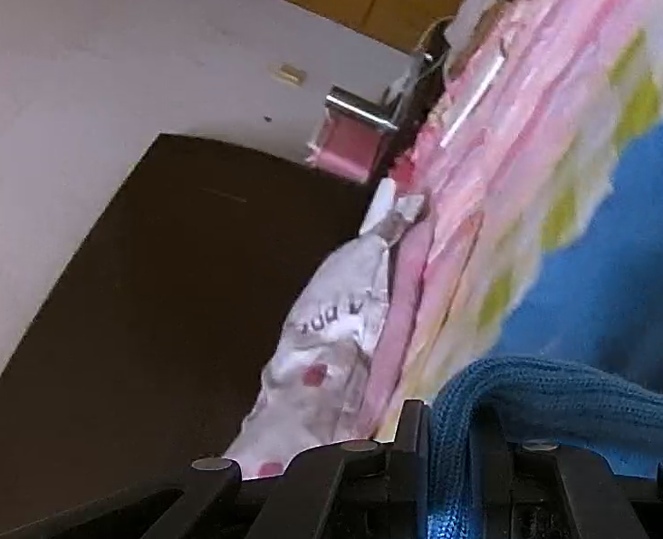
Work out how far the point at (36, 235) is from the camera's viewpoint. 1.52 metres
How far is the point at (235, 156) from me, looking through this camera? 1.72 metres
distance the point at (254, 14) and the point at (195, 86) 0.52 metres
What distance is the point at (149, 96) from the camera at? 1.92 metres
distance camera the point at (195, 86) 2.01 metres
